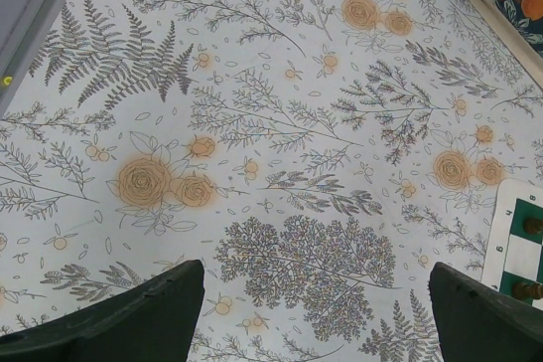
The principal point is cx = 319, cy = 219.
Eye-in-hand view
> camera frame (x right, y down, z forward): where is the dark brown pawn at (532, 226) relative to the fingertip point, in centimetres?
[21.1, -1.3, 22.7]
